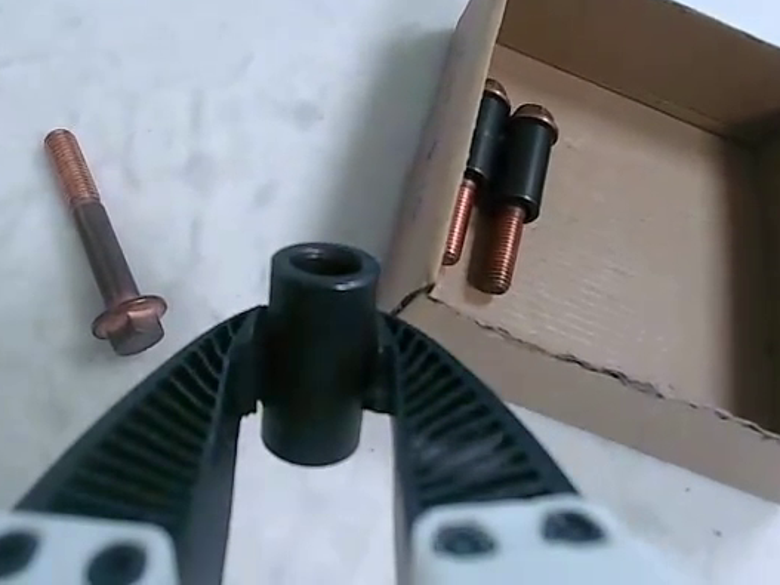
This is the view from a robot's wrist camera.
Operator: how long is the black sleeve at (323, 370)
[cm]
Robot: Somewhere around 4.1 cm.
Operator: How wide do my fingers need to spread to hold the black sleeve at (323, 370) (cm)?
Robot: That'd be about 2.1 cm.
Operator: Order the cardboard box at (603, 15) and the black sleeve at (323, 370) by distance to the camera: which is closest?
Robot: The closer one is the black sleeve.
